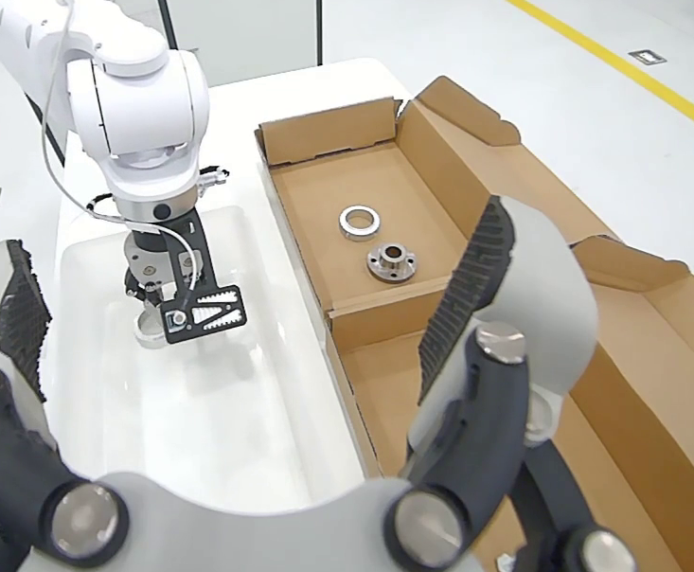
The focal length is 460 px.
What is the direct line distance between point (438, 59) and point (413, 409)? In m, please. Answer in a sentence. That's roughly 2.07m.
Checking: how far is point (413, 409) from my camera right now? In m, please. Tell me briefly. Somewhere near 0.46m.
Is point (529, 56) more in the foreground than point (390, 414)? nope
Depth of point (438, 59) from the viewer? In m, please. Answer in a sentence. It's about 2.12m away.
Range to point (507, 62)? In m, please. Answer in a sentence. The depth is 2.11m.
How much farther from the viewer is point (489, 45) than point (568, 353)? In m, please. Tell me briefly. Approximately 2.11m.
